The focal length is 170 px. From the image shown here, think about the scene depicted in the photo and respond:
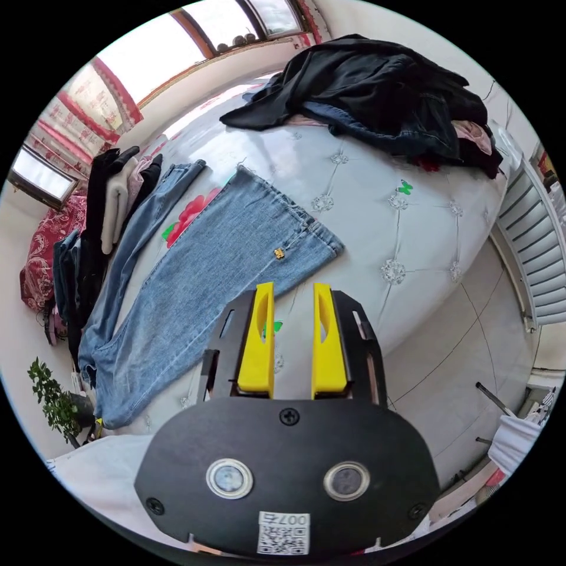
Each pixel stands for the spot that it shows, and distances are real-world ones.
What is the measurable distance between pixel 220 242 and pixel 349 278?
21.3 cm

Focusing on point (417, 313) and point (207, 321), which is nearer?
point (417, 313)

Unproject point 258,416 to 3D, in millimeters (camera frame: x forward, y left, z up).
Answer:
(45, 8, -42)

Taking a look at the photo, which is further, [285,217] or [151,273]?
[151,273]

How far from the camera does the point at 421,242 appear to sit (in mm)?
184

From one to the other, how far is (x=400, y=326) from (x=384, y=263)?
8.2 cm

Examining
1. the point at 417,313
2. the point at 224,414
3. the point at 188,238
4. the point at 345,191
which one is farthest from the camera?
the point at 188,238

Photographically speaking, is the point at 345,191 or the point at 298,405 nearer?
the point at 298,405

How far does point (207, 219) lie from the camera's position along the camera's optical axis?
290 millimetres

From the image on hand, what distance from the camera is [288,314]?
0.211m

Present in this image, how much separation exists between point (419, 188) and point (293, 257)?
257 millimetres

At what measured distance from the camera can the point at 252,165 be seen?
299 millimetres

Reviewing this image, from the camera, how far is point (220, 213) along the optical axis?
0.283 metres

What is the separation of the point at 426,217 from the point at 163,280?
1.626 ft

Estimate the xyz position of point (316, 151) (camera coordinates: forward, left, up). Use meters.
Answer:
(0.265, -0.066, 0.276)

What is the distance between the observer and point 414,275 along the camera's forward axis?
0.179 meters

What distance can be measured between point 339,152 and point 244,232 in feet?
0.813

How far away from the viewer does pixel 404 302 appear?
0.580ft

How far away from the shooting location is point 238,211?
27.2 cm

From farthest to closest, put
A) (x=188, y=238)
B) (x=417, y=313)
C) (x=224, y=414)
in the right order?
(x=188, y=238)
(x=417, y=313)
(x=224, y=414)

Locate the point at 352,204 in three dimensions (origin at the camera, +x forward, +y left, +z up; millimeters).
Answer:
(222, -103, 128)

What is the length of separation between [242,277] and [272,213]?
0.368 ft

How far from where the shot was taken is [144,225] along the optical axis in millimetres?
353
